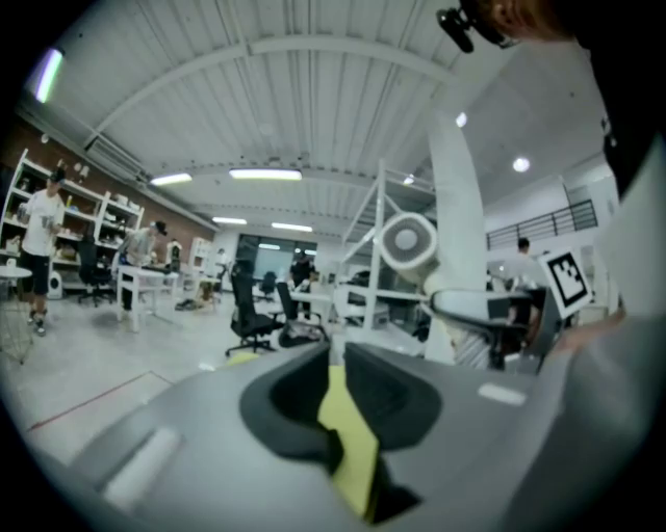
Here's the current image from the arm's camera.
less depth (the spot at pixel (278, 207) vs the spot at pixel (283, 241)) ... the spot at pixel (278, 207)
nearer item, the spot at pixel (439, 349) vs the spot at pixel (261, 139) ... the spot at pixel (439, 349)
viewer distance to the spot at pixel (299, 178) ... 2.2m
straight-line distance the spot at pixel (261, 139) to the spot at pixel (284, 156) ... 0.5m
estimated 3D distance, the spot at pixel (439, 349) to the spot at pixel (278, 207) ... 4.6m
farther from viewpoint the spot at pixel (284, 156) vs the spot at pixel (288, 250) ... the spot at pixel (288, 250)
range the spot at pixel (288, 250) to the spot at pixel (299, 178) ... 2.9m
